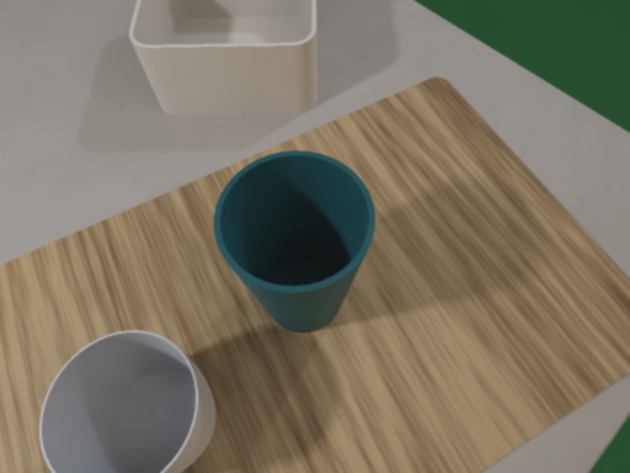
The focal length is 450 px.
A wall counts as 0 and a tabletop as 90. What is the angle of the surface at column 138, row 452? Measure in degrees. 90°
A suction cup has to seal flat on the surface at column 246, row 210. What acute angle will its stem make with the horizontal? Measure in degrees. 6°
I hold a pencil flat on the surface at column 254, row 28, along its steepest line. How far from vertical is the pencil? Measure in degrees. 90°
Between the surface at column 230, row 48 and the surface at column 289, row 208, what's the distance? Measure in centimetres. 13.9 centimetres
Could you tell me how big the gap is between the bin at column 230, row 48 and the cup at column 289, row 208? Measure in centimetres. 12.7 centimetres
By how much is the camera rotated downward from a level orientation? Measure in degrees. 63°
